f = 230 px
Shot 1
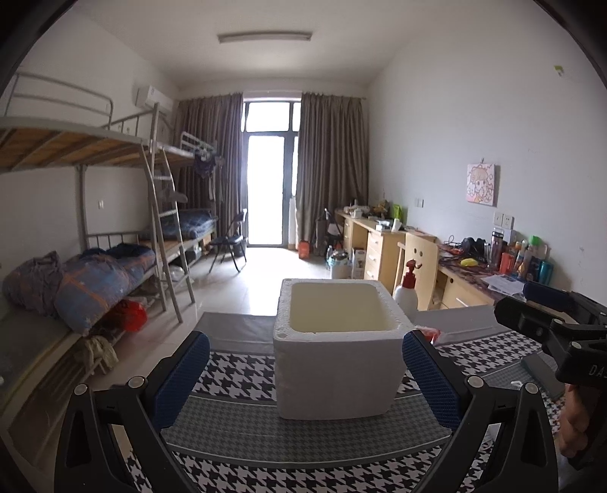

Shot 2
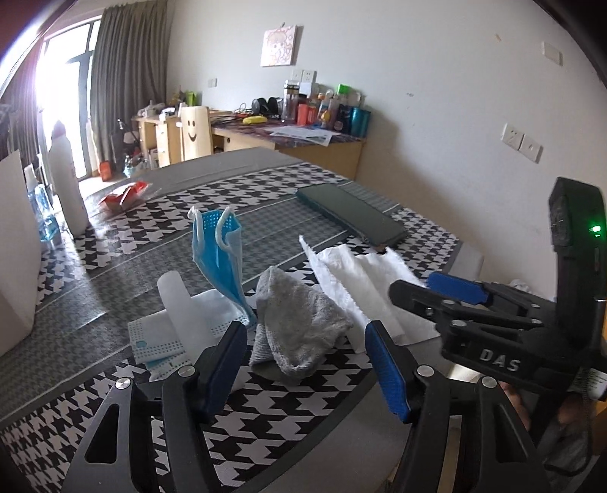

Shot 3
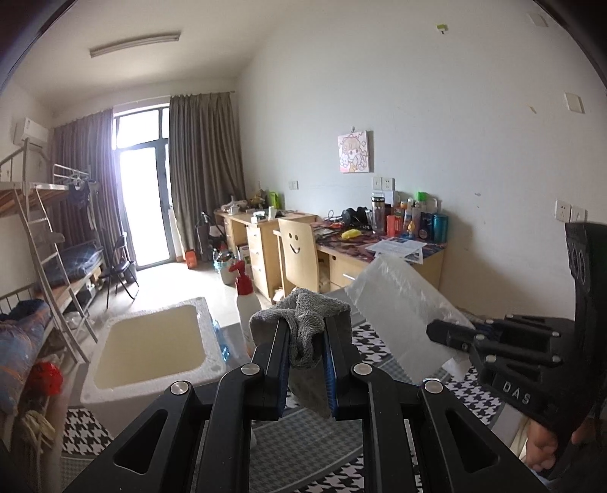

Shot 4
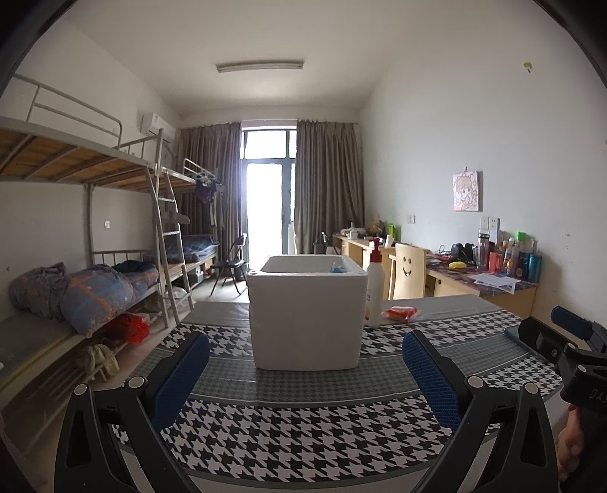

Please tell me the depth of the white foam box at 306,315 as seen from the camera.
The estimated depth of the white foam box at 306,315 from the camera is 0.33 meters.
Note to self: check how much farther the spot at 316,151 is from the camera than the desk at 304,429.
The camera's distance to the spot at 316,151 is greater than its distance to the desk at 304,429 by 3.44 meters.
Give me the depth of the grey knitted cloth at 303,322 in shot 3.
The image puts the grey knitted cloth at 303,322 in shot 3 at a depth of 0.11 meters.
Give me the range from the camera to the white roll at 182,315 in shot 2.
The z-distance from the camera to the white roll at 182,315 in shot 2 is 0.15 meters.
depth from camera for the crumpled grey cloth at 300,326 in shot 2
From the lens, the crumpled grey cloth at 300,326 in shot 2 is about 0.14 meters away.
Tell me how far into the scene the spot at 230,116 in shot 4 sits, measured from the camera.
The range from the camera to the spot at 230,116 in shot 4 is 3.42 meters.
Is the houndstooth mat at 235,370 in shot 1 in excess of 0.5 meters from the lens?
No
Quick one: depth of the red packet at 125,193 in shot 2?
The range from the camera to the red packet at 125,193 in shot 2 is 0.26 meters.
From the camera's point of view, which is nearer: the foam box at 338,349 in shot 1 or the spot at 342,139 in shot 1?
The foam box at 338,349 in shot 1 and the spot at 342,139 in shot 1 differ in depth, and the closer of them is the foam box at 338,349 in shot 1.
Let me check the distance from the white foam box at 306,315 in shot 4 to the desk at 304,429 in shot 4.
Straight-line distance, the white foam box at 306,315 in shot 4 to the desk at 304,429 in shot 4: 0.16 meters.
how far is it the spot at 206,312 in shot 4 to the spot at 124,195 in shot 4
Taking depth into account, the spot at 206,312 in shot 4 and the spot at 124,195 in shot 4 are 2.88 meters apart.
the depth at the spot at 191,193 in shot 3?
From the lens, the spot at 191,193 in shot 3 is about 3.19 meters away.
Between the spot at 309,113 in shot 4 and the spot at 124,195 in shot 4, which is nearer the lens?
In the depth comparison of the spot at 124,195 in shot 4 and the spot at 309,113 in shot 4, the closer one is the spot at 124,195 in shot 4.
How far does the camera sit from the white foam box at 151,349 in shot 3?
The range from the camera to the white foam box at 151,349 in shot 3 is 0.28 meters.
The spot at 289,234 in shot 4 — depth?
The spot at 289,234 in shot 4 is at a depth of 4.06 meters.
